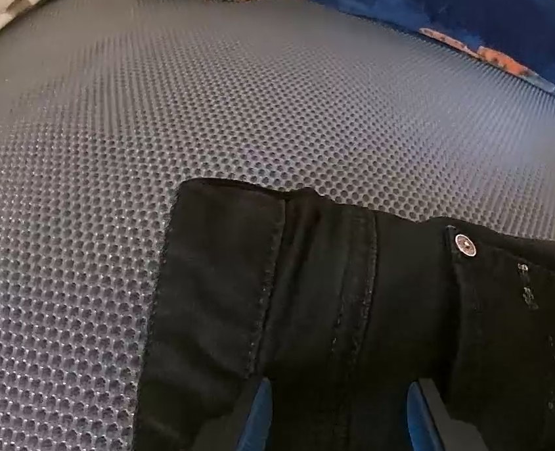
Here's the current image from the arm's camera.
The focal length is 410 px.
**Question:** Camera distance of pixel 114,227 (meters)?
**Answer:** I'd say 0.181 m.

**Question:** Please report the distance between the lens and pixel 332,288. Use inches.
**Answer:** It's about 5.2 in away.

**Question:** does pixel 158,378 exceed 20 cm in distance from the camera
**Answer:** No

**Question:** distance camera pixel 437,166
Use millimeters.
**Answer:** Depth: 247 mm.

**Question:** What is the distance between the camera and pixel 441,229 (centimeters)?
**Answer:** The depth is 14.8 cm.

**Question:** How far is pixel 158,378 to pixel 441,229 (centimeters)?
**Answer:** Best guess: 11.6 cm.

